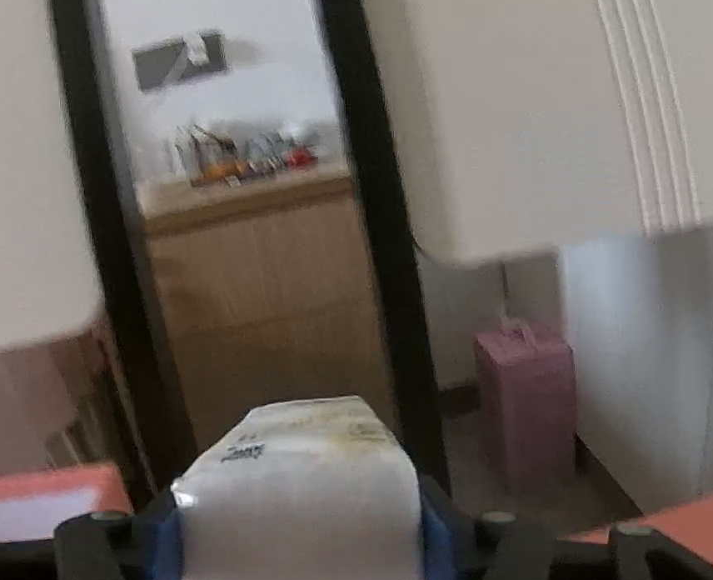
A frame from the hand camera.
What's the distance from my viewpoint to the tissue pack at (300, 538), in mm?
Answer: 106 millimeters.
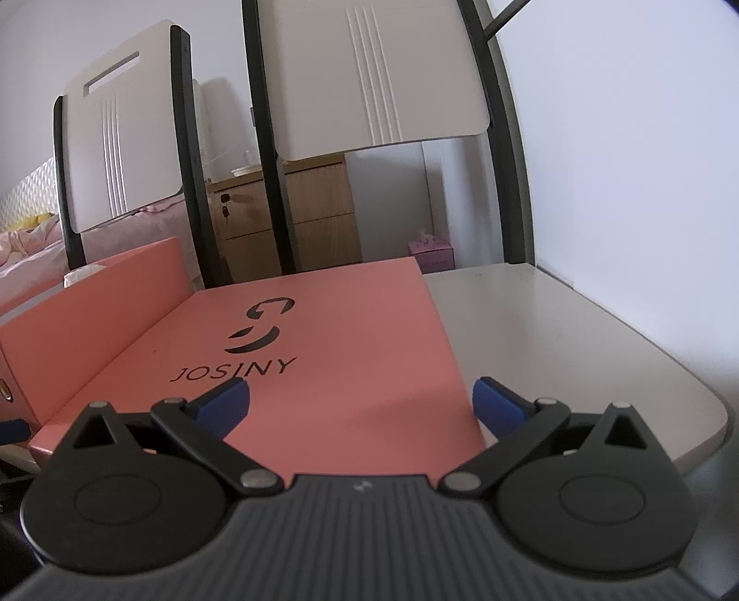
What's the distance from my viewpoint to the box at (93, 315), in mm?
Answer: 258 millimeters.
